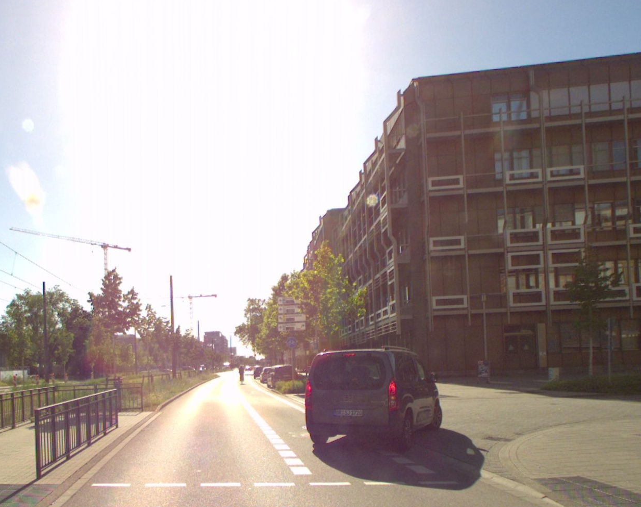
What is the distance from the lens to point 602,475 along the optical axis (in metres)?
6.93

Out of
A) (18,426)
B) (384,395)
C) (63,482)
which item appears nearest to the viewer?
(63,482)

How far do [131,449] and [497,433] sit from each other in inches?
296

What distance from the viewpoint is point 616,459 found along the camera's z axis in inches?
313

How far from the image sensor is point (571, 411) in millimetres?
14550

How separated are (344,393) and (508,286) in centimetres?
3118

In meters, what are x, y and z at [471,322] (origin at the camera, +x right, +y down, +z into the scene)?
(9.70, 4.81, 37.20)

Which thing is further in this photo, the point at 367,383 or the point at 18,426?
the point at 18,426

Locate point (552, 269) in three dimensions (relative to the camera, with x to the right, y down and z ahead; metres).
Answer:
(14.62, 1.50, 38.39)

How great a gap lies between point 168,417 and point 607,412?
1135 centimetres

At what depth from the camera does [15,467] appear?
6.29m

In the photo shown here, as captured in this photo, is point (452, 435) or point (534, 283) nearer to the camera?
point (452, 435)

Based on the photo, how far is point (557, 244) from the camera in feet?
127

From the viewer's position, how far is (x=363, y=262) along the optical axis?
49.4 m

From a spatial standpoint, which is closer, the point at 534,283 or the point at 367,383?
the point at 367,383

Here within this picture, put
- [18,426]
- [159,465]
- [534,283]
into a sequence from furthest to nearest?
[534,283] → [18,426] → [159,465]

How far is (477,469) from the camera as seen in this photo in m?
7.35

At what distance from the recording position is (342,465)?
7492 millimetres

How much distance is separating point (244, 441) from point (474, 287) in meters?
31.6

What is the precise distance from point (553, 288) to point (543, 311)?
1707 mm

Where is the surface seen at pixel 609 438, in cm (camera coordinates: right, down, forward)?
(500, 333, 1000)

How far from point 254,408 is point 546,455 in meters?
10.2

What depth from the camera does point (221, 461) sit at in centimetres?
730
